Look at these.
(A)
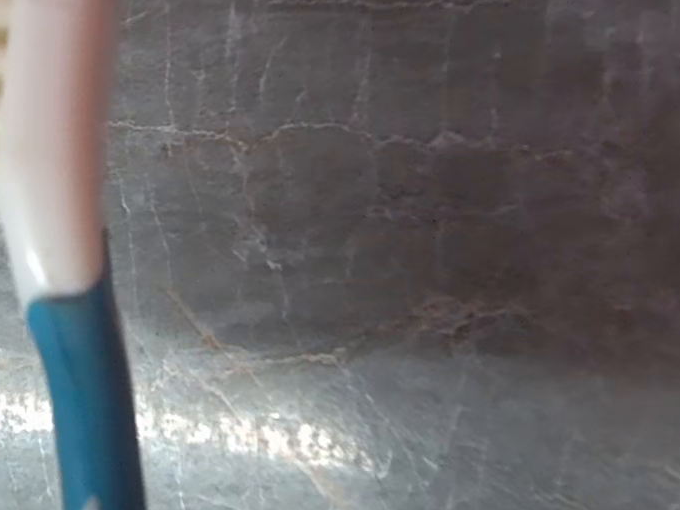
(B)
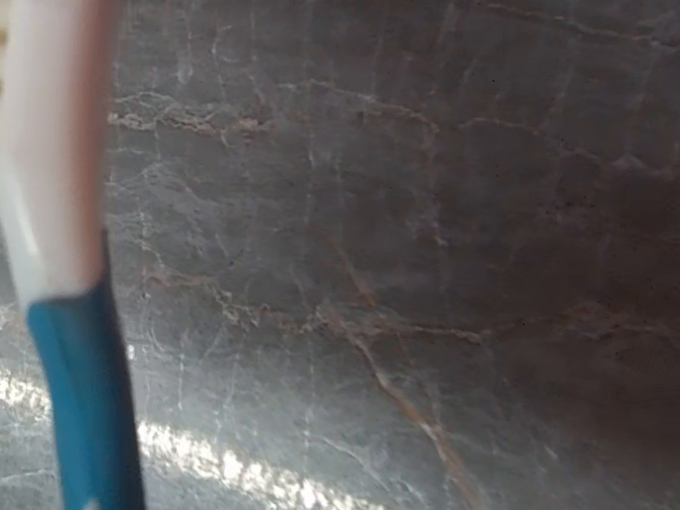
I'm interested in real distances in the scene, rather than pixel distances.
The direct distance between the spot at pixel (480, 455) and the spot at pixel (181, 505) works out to 8.7 centimeters.
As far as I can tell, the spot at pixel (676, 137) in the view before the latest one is 19.2 centimeters from the camera.
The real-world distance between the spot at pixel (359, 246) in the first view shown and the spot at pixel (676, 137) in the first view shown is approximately 7.5 centimeters.
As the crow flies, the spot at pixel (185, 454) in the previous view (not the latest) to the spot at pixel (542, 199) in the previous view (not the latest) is 10.9 centimeters.
